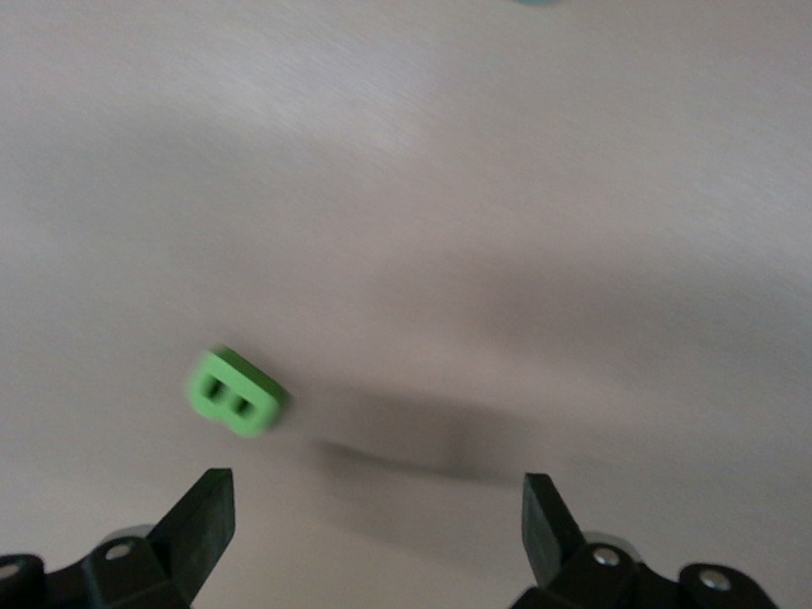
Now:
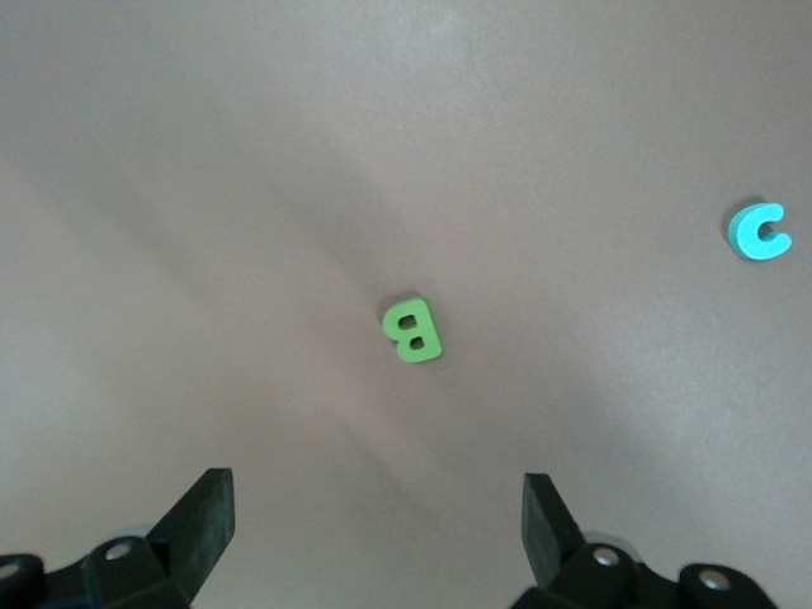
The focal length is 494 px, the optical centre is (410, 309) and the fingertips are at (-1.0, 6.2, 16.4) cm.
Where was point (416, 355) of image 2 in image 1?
[253, 424]
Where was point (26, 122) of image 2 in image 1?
out of view
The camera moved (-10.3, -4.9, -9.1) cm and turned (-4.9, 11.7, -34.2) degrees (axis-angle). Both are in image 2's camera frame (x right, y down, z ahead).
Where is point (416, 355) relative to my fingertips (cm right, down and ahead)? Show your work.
In image 1: (253, 424)
Lens distortion: small
With the camera's turn undone = (253, 424) rotated by (4.9, -11.7, 34.2) degrees = (110, 243)
Parallax in x = 110 - 416 = -306 px
Pixels from centre = 110 - 410 = -300 px
Depth = (focal length × move right - pixels from centre × move ahead) / parallax = (494 × (-10.3) - (-300) × (-9.1)) / (-306) = (-5088.2 - 2730) / (-306) = -7818.2 / (-306) = 25.5 cm
Right of the camera = (x - centre x) × depth / focal length = (416 - 410) × 25.5 / 494 = 0.3 cm
Down from the camera = (y - centre y) × depth / focal length = (355 - 309) × 25.5 / 494 = 2.4 cm
From the fingertips = (right, down, depth) - fingertips = (0.3, 2.4, 25.5) - (-1.0, 6.2, 16.4) = (1.3, -3.8, 9.1) cm
If I closed now, would that point be between the fingertips? no
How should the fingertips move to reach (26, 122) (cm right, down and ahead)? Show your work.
In image 1: out of view, so can't triangulate
Estimated depth ≈ 25.0 cm
Right of the camera ≈ -19.7 cm
Down from the camera ≈ -9.6 cm
From the fingertips = (right, down, depth) - fingertips = (-19.7, -9.6, 25.0) - (-1.0, 6.2, 16.4) = (-18.7, -15.8, 8.6) cm
If I closed now, would that point be between the fingertips? no
